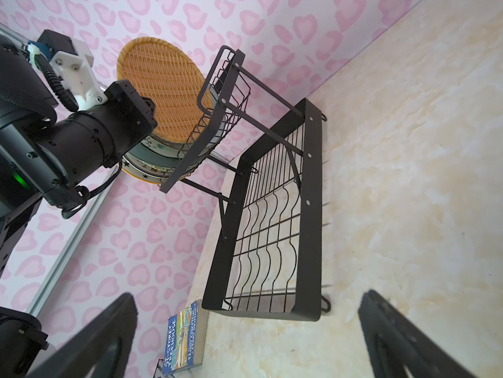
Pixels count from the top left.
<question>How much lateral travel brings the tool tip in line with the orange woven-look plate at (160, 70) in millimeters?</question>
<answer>Left by 149 millimeters</answer>
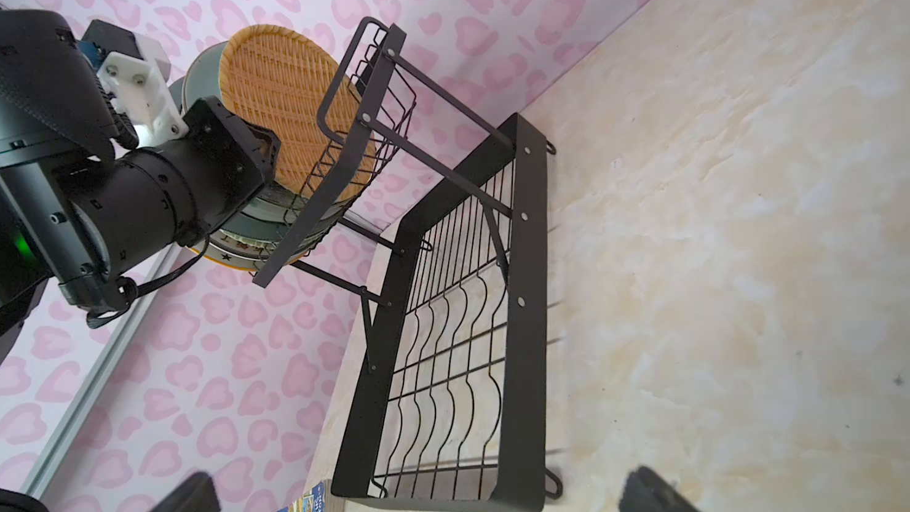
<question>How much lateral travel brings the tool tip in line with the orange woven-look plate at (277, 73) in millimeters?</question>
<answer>Left by 136 millimeters</answer>
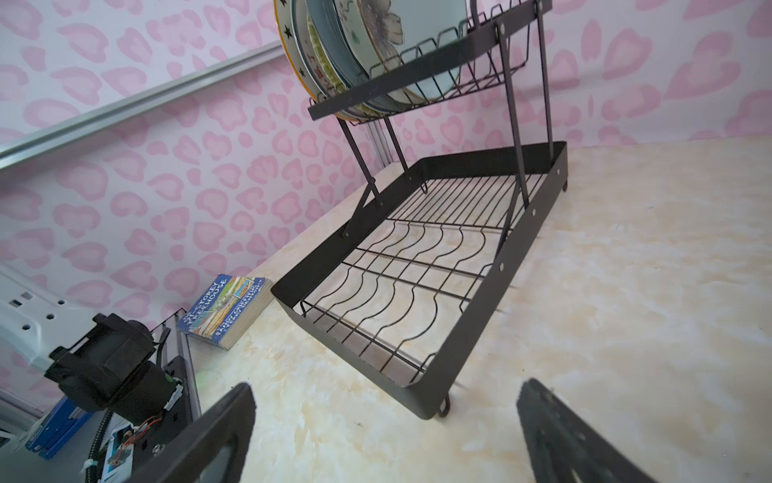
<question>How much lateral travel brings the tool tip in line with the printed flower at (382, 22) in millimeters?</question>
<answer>Right by 2 millimeters</answer>
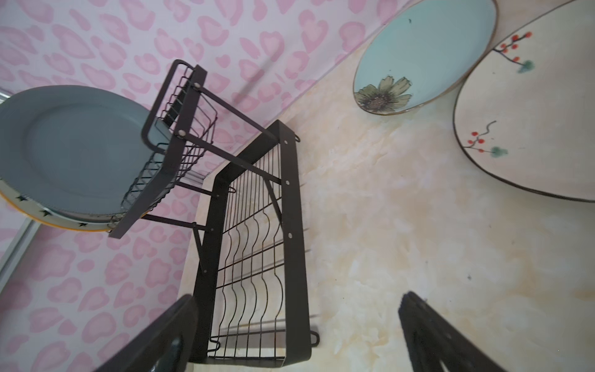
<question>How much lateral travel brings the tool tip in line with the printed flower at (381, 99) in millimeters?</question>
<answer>Right by 150 millimeters</answer>
